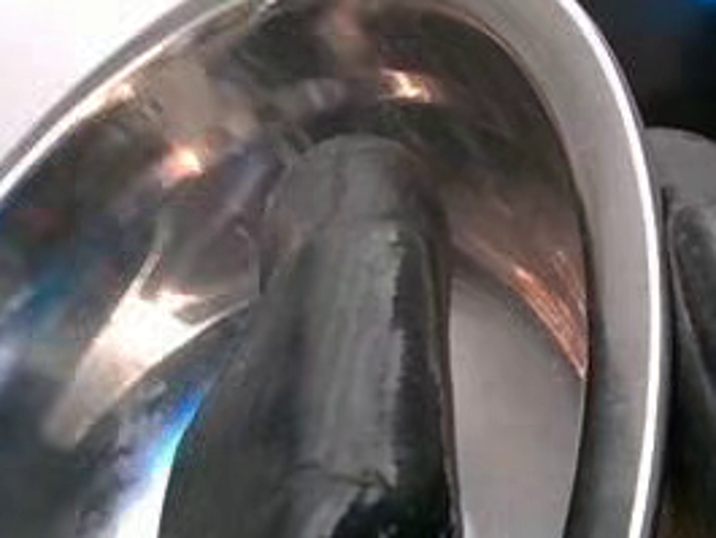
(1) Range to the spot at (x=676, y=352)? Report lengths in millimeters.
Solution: 68mm
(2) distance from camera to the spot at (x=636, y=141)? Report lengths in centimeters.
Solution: 8.0cm
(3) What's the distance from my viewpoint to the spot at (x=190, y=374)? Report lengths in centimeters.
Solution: 18.2cm
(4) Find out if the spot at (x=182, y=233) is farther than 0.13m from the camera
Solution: yes
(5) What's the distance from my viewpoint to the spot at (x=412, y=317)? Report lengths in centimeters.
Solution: 6.9cm
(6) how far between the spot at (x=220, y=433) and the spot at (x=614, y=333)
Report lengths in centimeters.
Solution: 2.5cm
